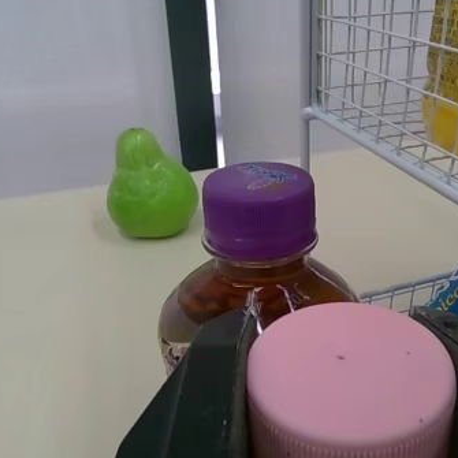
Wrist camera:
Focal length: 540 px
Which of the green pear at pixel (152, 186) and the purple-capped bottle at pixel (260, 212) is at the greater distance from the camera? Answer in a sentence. I think the green pear.
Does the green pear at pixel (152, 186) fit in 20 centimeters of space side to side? Yes
